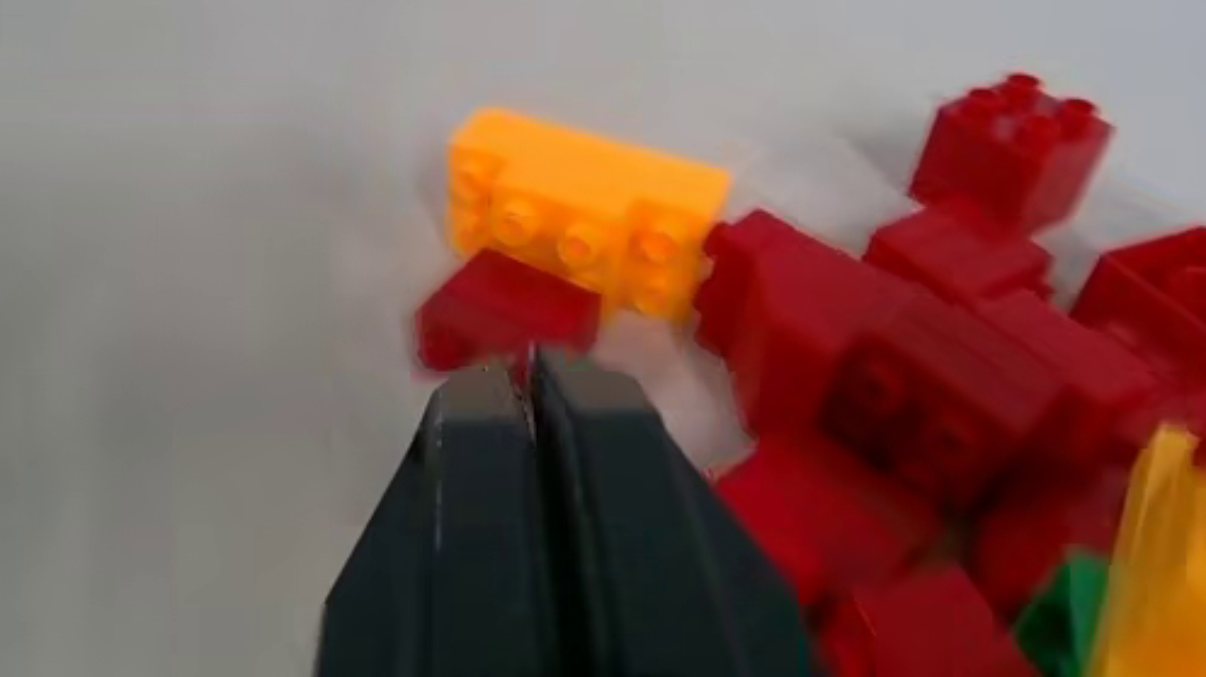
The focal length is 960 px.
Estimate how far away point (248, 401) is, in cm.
19.2
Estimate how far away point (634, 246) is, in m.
0.201
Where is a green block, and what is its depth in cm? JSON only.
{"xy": [1061, 617], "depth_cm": 13.1}
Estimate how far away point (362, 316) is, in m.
0.212
